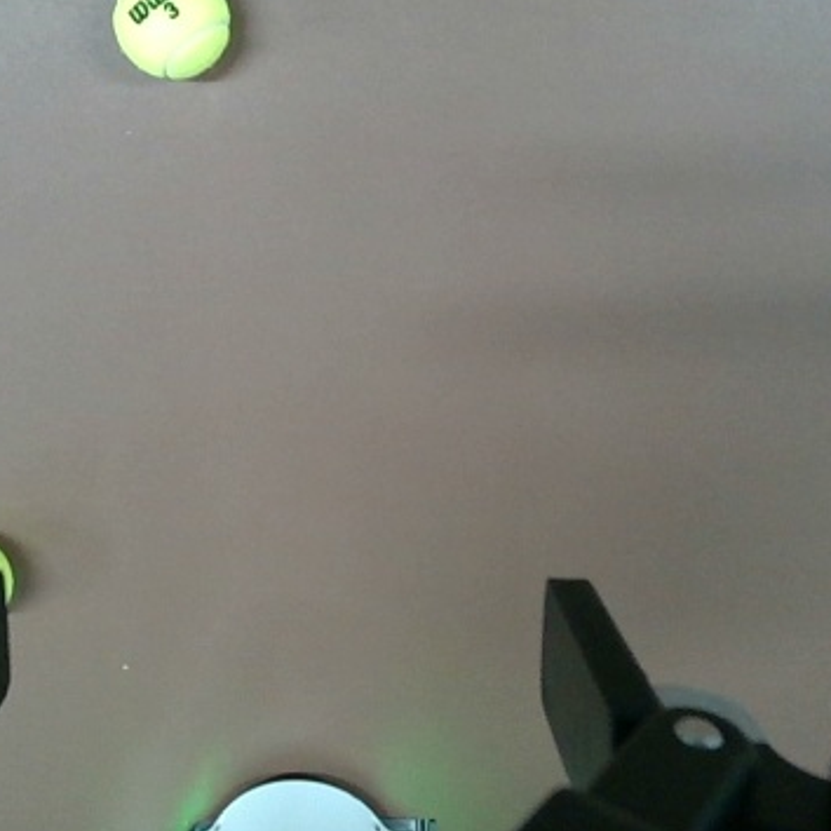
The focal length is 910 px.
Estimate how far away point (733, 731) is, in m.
0.11
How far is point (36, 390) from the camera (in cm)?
64.0
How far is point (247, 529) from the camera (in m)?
0.66
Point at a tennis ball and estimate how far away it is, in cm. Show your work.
Location: (172, 22)
Opposite edges: (113, 19), (228, 19)
Size in the image = 228 - 113 = 115 px
True size ≈ 6.7 cm
Distance = focal length × true size / size in the image = 910 × 6.7 / 115 = 53.0 cm
